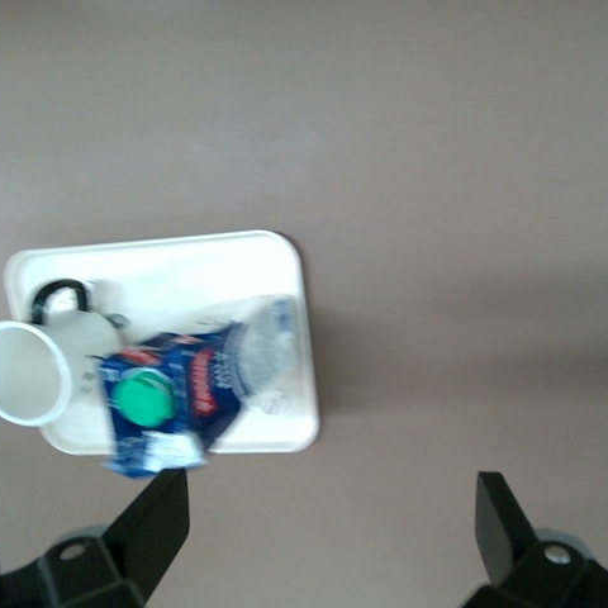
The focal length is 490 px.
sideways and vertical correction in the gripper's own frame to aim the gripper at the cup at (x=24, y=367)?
left 315 mm / down 34 mm

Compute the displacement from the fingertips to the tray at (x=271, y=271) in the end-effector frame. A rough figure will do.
left 78 mm / up 57 mm / forward 306 mm

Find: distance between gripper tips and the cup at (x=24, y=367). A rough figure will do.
437 mm

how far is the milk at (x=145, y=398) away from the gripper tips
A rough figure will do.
170 mm

